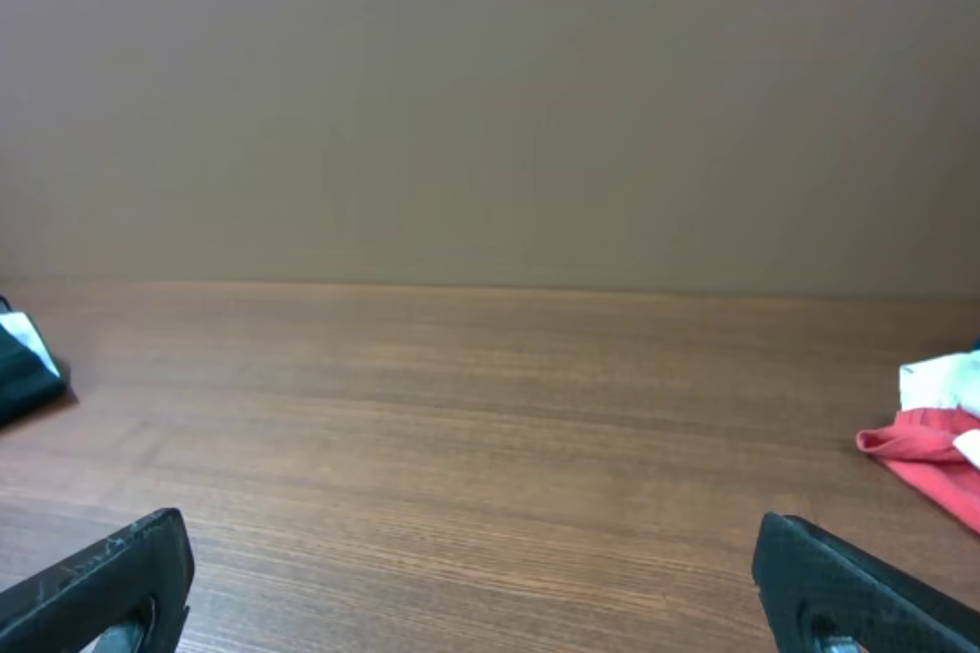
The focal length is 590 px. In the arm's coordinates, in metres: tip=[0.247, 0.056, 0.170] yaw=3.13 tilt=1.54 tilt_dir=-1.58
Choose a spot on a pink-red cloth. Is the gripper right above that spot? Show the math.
Pink-red cloth: pixel (910, 445)
Going straight down, the gripper lands: below the picture
Gap right in the picture ≈ 0.243 m
Gap up in the picture ≈ 0.217 m
Picture right, in the arm's axes = (cos(yaw), sin(yaw)) = (cos(3.13), sin(3.13)) = (-1.000, 0.012)
Picture up, in the arm's axes = (-sin(yaw), cos(yaw)) = (-0.012, -1.000)
Move = gap right × picture right + gap up × picture up = 0.243 × (-1.000, 0.012) + 0.217 × (-0.012, -1.000) = (-0.246, -0.214) m
Goal = tip + move = (0.247, 0.056) + (-0.246, -0.214) = (0.001, -0.158) m
Length of the move = √((-0.246)² + (-0.214)²) = 0.326 m
Lined up (within 0.02 m)? 0.326 ≥ 0.02, so no
